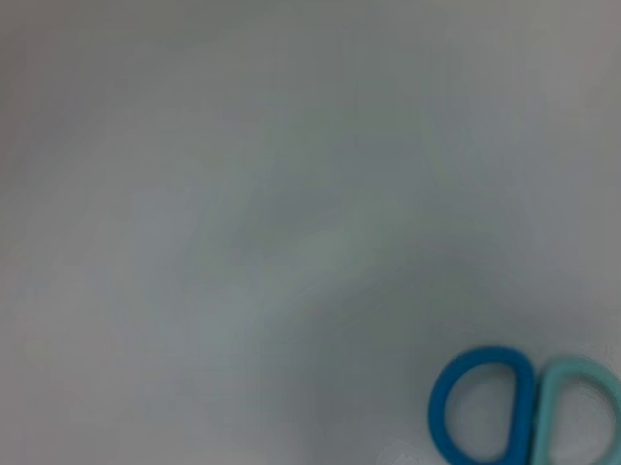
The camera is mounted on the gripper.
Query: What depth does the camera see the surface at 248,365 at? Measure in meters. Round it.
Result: 0.20 meters
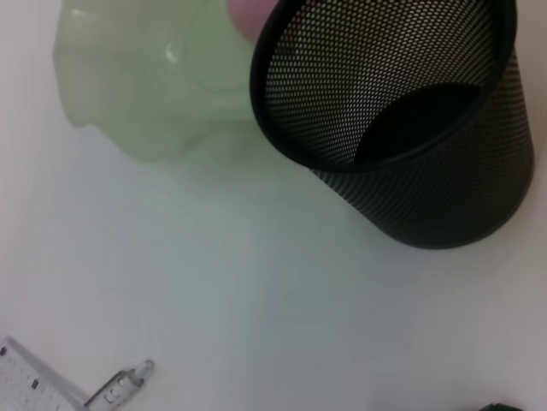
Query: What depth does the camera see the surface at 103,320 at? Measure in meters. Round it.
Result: 0.32 meters
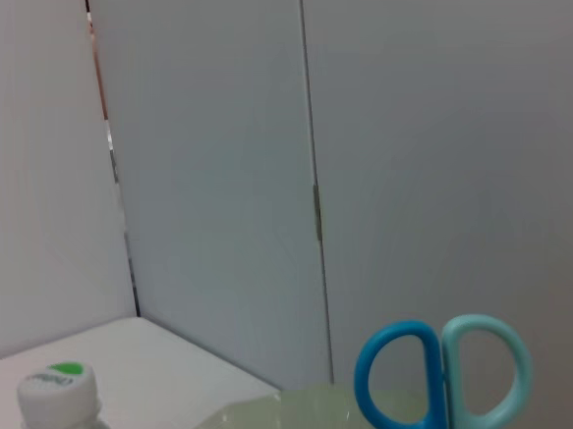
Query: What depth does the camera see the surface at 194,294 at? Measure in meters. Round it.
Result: 0.70 meters
